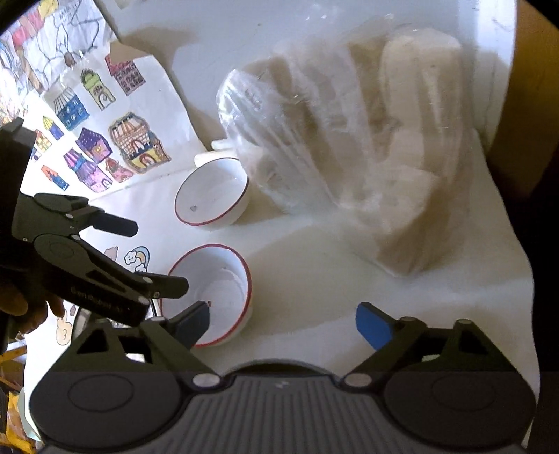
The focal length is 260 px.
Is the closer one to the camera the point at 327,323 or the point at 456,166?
the point at 456,166

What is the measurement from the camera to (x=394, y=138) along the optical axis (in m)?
0.127

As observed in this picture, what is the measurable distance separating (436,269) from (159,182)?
0.370 m

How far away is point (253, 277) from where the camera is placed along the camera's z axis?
23.0 cm

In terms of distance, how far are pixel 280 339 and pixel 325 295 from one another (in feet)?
0.163

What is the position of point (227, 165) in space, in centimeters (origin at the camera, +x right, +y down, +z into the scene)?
(-6.3, -8.6, 27.4)

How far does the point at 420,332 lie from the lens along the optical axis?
3.06 inches

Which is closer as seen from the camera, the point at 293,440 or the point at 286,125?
the point at 293,440

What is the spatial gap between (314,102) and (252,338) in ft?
0.583

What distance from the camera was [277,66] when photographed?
0.138 meters

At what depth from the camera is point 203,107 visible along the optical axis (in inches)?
10.37

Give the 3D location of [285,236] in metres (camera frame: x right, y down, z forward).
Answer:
(0.001, -0.006, 0.241)

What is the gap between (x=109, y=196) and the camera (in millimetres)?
390

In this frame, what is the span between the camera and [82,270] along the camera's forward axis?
0.113 meters

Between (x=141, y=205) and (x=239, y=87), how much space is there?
0.874ft

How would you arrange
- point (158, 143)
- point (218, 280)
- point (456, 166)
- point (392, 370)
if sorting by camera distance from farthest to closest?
point (158, 143), point (218, 280), point (456, 166), point (392, 370)

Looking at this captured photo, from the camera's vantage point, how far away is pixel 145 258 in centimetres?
28.5

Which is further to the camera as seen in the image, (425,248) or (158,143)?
(158,143)

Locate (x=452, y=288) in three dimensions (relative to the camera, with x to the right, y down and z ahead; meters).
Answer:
(0.131, 0.035, 0.171)

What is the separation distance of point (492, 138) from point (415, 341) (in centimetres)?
26.3

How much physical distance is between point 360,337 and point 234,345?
101 mm

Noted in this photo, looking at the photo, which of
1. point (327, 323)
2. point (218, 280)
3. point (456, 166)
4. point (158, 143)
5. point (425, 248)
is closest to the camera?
point (456, 166)

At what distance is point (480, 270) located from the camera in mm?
168
